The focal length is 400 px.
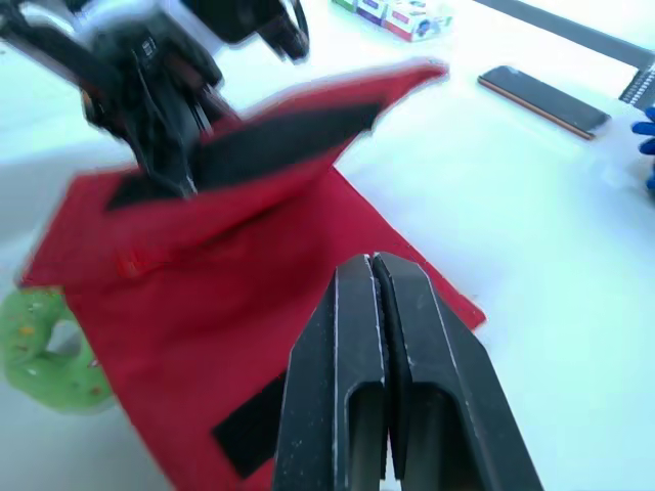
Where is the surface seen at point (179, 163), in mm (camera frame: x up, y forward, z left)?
(34, 165, 62)

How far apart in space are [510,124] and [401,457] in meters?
0.46

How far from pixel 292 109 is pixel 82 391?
6.88 inches

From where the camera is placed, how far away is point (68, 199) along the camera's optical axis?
18.2 cm

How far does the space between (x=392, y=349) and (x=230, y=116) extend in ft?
0.61

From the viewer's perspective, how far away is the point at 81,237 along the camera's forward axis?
167mm

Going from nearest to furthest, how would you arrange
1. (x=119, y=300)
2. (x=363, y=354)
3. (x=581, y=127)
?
(x=363, y=354)
(x=119, y=300)
(x=581, y=127)

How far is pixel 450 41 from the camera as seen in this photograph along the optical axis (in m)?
0.57

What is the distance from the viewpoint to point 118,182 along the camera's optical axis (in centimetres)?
18.0

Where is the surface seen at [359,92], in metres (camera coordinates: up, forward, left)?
(0.065, 0.169, -0.014)

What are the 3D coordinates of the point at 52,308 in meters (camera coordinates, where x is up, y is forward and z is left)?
(-0.034, 0.214, 0.149)

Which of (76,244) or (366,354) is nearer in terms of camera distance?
(366,354)

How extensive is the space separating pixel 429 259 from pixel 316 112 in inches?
6.22

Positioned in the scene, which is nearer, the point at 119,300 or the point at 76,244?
the point at 76,244

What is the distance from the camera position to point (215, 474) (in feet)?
0.55

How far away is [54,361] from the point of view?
0.21 m

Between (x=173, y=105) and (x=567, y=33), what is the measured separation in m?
0.73

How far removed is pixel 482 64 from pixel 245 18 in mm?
425

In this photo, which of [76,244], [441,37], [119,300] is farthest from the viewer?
[441,37]

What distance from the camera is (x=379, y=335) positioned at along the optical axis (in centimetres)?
6.5

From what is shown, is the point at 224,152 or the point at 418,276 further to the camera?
the point at 224,152

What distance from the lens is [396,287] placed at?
0.07m

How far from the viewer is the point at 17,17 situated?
0.14m
